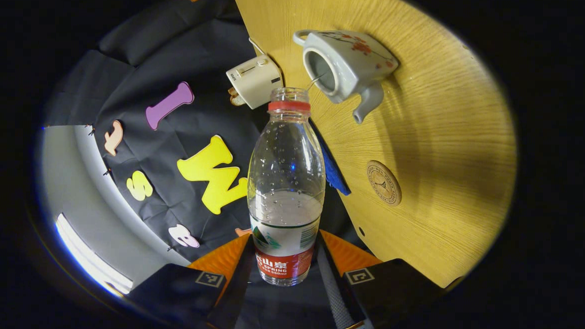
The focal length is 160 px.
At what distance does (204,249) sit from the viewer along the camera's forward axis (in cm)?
72.6

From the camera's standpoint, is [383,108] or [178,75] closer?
[383,108]

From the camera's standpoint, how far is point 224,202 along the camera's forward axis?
0.64 meters

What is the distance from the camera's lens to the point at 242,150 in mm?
602

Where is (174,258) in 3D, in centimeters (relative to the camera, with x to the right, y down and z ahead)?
(-90.5, 82.5, 76.1)

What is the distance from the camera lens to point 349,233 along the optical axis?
71.2cm

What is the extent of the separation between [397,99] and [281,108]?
0.16m

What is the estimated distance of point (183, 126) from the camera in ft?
1.86

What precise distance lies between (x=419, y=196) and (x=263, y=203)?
0.26 metres

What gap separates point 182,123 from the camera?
0.56 metres

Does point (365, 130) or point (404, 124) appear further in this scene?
point (365, 130)

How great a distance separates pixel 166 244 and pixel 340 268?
49.85 inches

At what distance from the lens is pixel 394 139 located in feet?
0.68

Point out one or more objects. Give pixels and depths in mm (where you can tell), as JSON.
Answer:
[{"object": "tilted clear plastic water bottle", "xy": [287, 184]}, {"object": "wooden worktop", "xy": [441, 134]}, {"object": "lidless white ceramic teapot", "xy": [345, 67], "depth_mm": 103}]

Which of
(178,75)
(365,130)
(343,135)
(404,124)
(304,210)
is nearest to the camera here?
(304,210)

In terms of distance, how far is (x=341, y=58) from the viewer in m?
0.10

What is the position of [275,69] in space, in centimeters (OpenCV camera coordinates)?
(-4.3, -29.5, 36.5)

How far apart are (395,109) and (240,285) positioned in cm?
26.0
